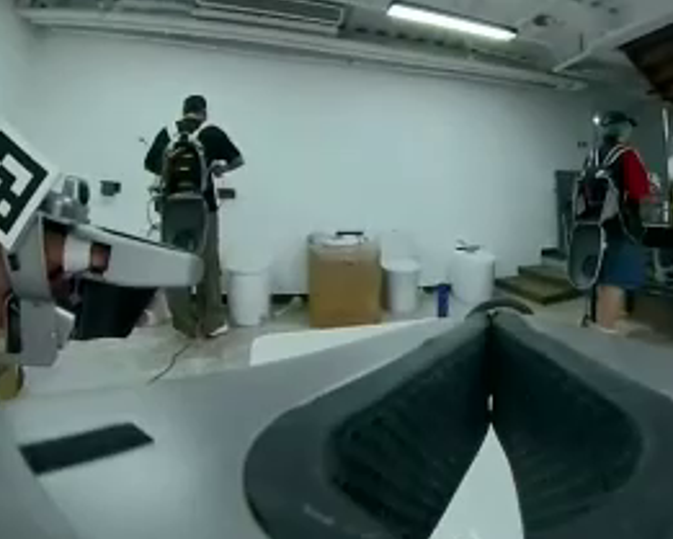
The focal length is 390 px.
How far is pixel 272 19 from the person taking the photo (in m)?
3.155

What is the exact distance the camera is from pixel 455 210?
436.3 cm

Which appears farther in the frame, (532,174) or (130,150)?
(532,174)

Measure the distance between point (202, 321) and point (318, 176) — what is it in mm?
1756

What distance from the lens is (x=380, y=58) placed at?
11.598 feet

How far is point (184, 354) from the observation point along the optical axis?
3.158 metres

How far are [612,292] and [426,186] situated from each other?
240.9 centimetres

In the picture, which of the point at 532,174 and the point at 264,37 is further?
the point at 532,174

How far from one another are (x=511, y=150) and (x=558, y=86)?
1044 millimetres

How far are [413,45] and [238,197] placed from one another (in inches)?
97.02

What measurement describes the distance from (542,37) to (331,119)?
244.4 cm

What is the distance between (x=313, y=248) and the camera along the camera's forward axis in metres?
3.539

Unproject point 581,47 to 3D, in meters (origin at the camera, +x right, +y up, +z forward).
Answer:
(2.526, 2.273, 3.095)

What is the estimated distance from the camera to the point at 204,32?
330.6 cm

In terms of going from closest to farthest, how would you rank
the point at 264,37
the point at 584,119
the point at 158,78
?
the point at 264,37, the point at 158,78, the point at 584,119

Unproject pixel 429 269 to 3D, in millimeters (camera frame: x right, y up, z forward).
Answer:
(1017, -27, 4456)

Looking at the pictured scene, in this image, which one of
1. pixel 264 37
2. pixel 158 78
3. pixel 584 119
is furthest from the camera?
pixel 584 119

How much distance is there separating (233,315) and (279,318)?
0.436m

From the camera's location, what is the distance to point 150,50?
366.3 cm

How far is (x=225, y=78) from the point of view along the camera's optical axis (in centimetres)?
379.9

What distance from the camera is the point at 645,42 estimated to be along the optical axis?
8.522 feet

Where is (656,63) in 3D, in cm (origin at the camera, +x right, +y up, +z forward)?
(328.4, 199.7, 273.2)
